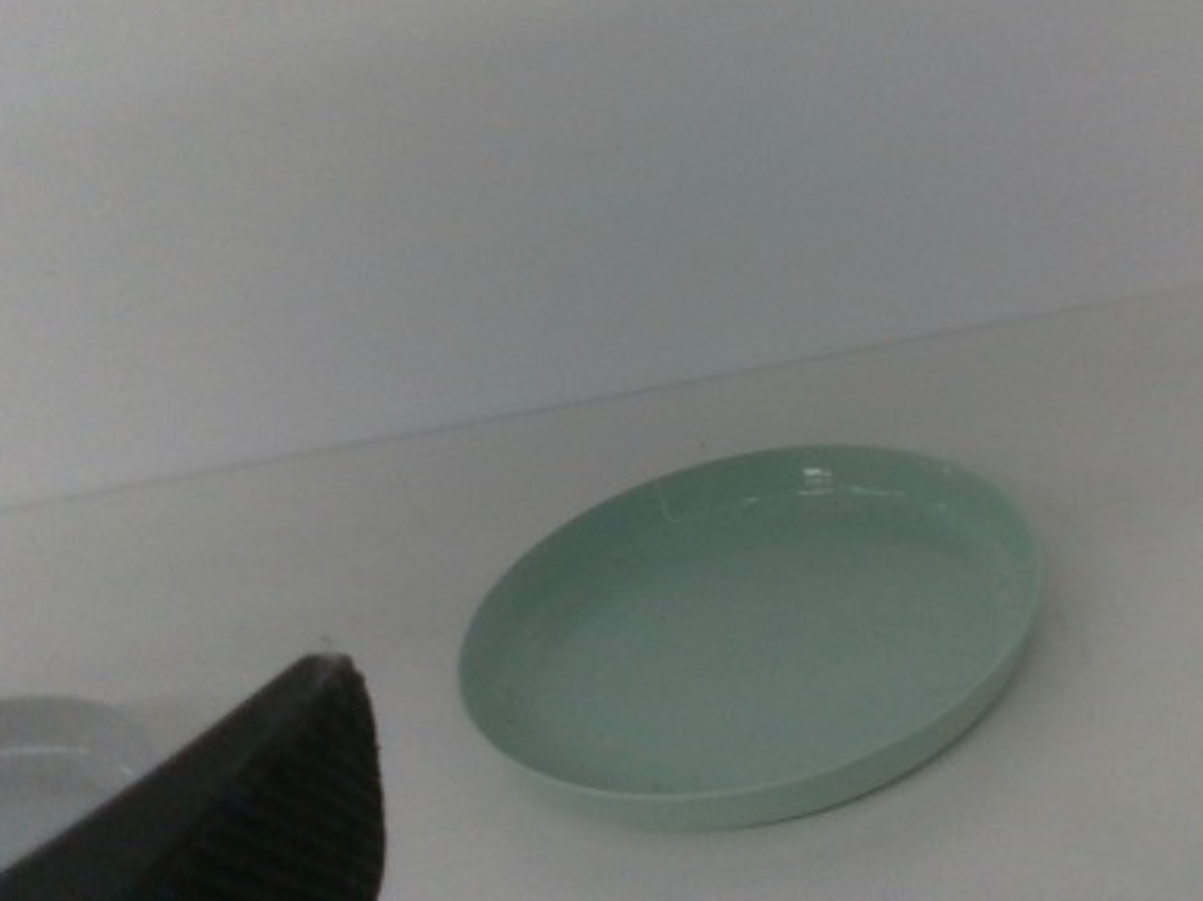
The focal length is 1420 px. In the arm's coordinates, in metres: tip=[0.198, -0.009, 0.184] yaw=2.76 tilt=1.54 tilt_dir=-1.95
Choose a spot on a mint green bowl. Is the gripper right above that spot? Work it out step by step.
Mint green bowl: at (751, 637)
Where the gripper would land: below the picture
Offset right in the picture: about -0.037 m
Offset up in the picture: about 0.291 m
Picture right, in the arm's axes = (cos(yaw), sin(yaw)) = (cos(2.76), sin(2.76)) = (-0.928, 0.372)
Picture up, in the arm's axes = (-sin(yaw), cos(yaw)) = (-0.372, -0.928)
Move = offset right * picture right + offset up * picture up = -0.037 * (-0.928, 0.372) + 0.291 * (-0.372, -0.928) = (-0.074, -0.284) m
Goal = tip + move = (0.198, -0.009) + (-0.074, -0.284) = (0.124, -0.293) m
Distance to move = sqrt((-0.074)^2 + (-0.284)^2) = 0.293 m
Lined up (within 0.02 m)? 0.293 >= 0.02, so no
